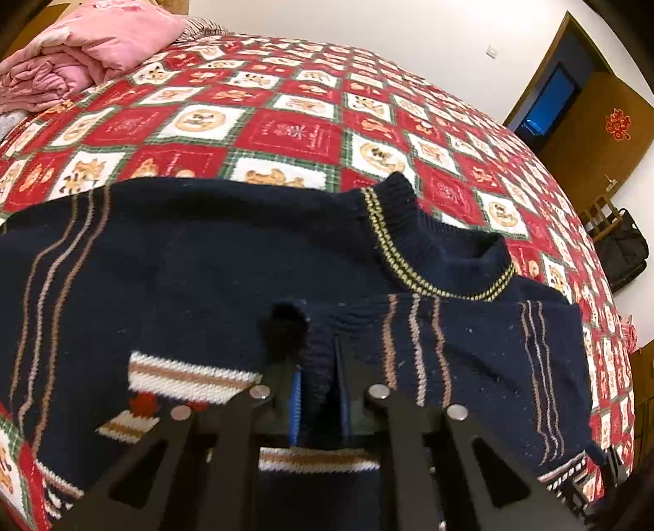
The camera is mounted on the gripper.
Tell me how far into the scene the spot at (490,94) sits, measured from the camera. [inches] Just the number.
55.2
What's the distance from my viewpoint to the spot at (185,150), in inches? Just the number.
7.1
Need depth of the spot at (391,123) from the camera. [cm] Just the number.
34.0
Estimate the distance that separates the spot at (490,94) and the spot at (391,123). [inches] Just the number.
78.4
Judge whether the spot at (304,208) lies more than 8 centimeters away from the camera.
yes
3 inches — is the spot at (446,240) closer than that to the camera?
no
